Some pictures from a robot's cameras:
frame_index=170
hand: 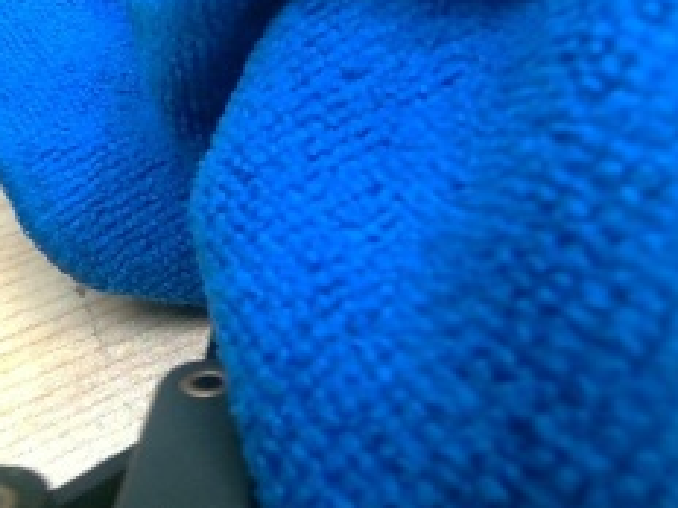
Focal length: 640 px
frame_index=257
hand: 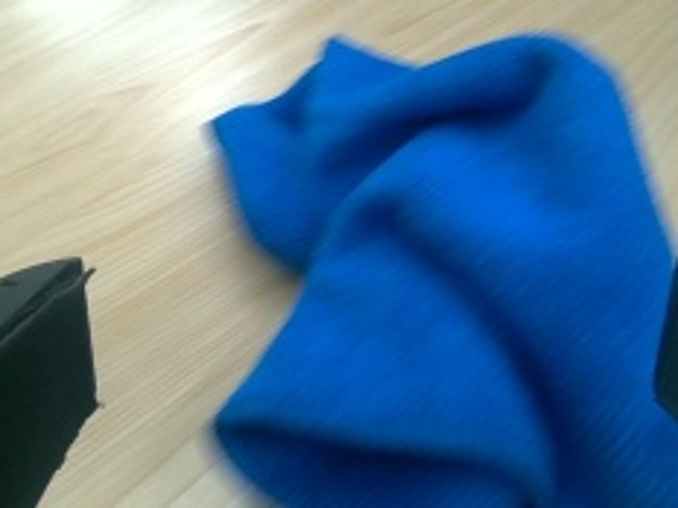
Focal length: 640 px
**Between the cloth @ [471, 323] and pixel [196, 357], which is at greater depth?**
Pixel [196, 357]

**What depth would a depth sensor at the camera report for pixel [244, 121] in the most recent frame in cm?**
Around 24.6 centimetres

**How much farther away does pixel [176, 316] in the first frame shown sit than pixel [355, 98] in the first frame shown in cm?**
Around 4.8 centimetres

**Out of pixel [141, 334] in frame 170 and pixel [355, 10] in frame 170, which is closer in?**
Pixel [355, 10] in frame 170

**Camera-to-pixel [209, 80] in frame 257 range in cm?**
Around 29.0 centimetres

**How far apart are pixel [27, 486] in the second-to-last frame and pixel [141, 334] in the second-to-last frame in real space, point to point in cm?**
Around 4.6 centimetres

